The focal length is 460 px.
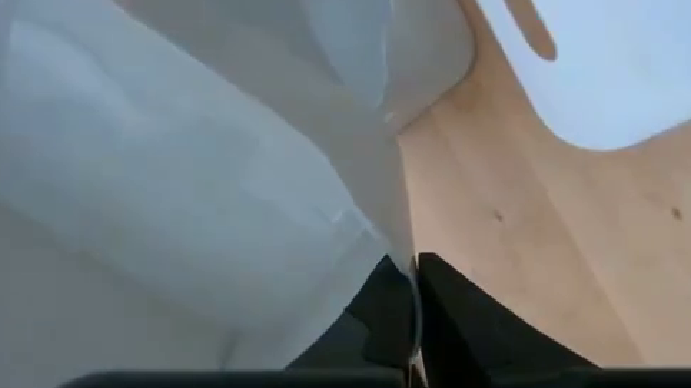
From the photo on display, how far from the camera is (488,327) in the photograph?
66mm

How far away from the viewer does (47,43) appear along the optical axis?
0.16 m

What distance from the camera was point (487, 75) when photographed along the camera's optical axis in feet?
0.88

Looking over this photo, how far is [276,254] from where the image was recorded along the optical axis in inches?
6.83

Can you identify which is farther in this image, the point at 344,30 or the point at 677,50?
the point at 344,30

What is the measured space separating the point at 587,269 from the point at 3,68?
283 mm

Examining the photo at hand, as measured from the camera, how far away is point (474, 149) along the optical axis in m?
0.29

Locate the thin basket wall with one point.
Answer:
[348,201]

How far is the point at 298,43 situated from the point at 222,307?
242mm

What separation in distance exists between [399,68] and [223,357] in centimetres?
15.0

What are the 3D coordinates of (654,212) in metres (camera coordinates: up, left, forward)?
(-0.009, -0.151, 0.215)

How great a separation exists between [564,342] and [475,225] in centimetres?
9.2

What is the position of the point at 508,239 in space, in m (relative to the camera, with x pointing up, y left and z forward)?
(-0.030, -0.106, 0.293)

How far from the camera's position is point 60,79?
0.542 ft

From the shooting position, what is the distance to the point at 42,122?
0.17 m

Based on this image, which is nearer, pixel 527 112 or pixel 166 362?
pixel 166 362

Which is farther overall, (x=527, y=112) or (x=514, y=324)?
(x=527, y=112)

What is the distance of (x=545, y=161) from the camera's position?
256 mm
